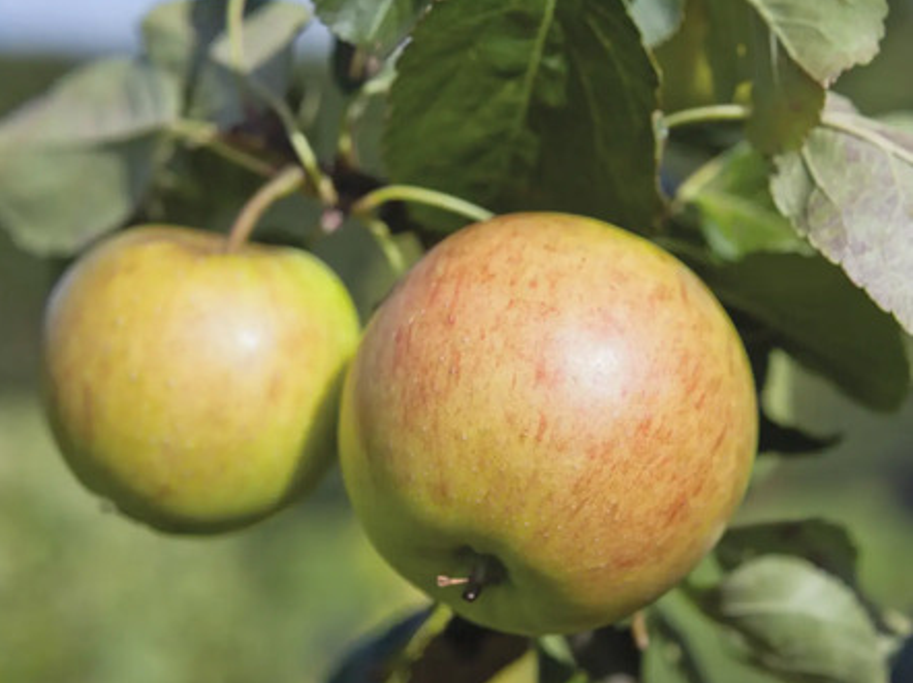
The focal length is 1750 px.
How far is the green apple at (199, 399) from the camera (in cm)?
33.4
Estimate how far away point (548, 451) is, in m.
0.287
